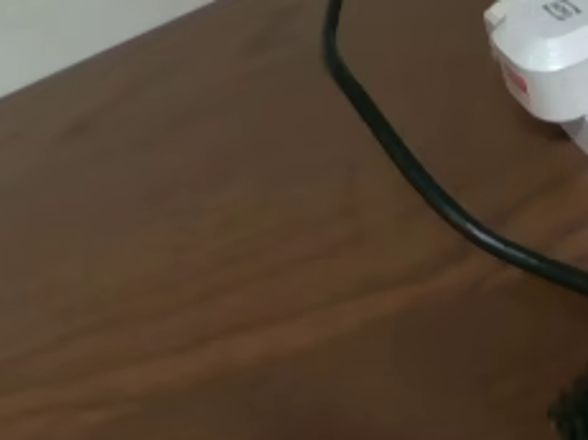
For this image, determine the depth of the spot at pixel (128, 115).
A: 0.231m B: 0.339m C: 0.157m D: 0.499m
D
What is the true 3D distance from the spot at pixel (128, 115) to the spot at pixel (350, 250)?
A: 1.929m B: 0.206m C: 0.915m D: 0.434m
B
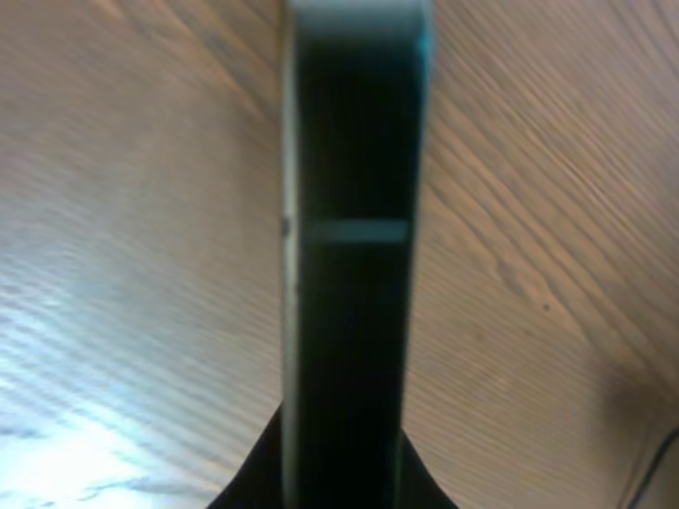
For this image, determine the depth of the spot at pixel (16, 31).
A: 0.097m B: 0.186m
B
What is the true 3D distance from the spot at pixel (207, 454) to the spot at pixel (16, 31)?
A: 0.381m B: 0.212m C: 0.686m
B
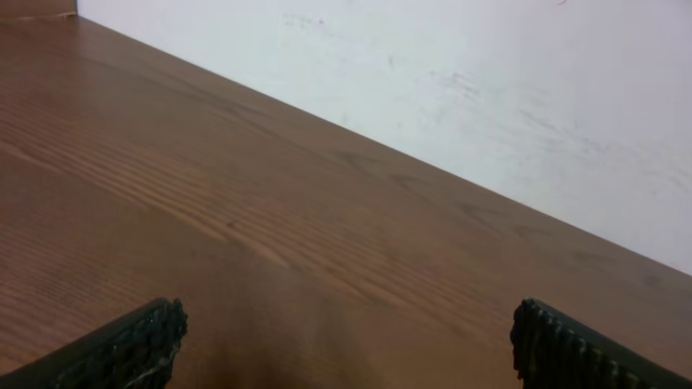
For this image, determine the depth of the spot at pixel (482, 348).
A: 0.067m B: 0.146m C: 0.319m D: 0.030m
C
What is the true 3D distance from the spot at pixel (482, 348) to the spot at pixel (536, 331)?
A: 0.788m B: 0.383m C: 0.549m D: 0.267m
D
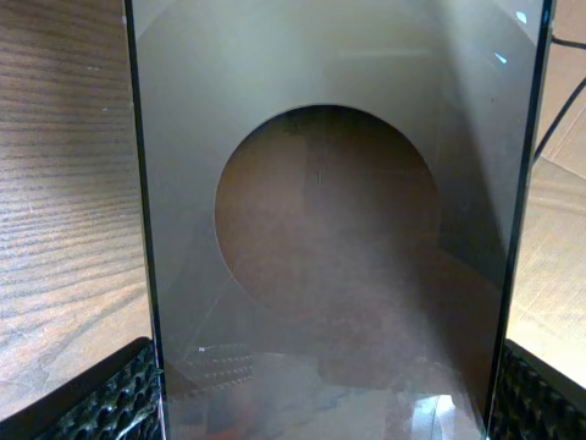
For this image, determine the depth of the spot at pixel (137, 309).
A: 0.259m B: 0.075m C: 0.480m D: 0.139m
A
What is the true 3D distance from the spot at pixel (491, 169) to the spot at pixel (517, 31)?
0.027m.
